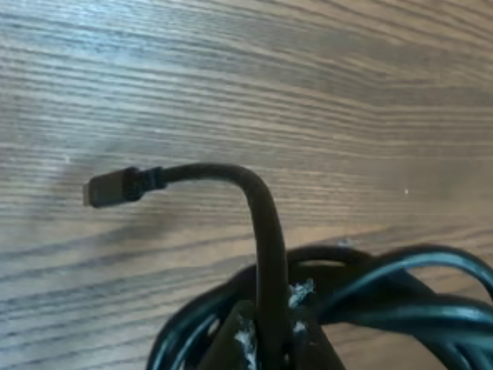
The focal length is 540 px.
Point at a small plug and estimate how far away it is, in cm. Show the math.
Location: (119, 187)
Edges: (84, 196), (160, 177)
Apparent size = √((160 − 84)² + (196 − 177)²) = 78 px
Physical size ≈ 3.5 cm
Distance from the camera = focal length × physical size ÷ apparent size = 540 × 3.5 ÷ 78 = 24.2 cm
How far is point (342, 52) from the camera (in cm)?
30.1
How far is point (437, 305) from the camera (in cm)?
11.5
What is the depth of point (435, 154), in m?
0.338
